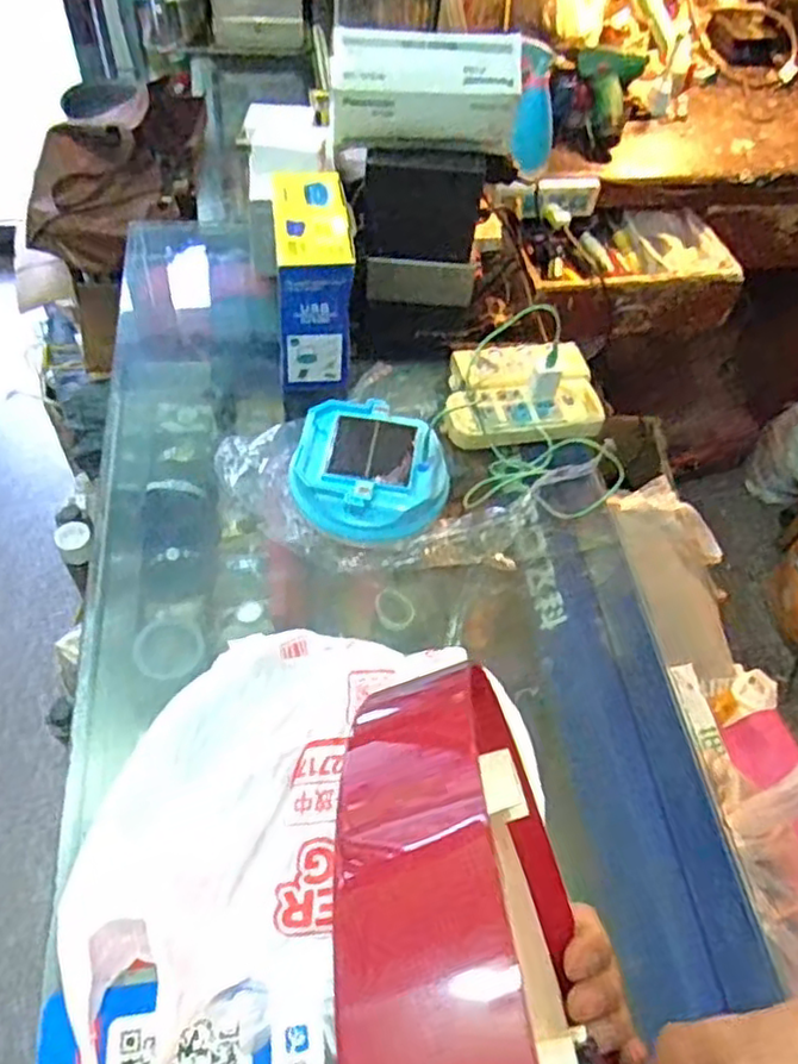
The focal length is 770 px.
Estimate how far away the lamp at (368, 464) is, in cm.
86.8
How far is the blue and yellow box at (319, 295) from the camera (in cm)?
98.3
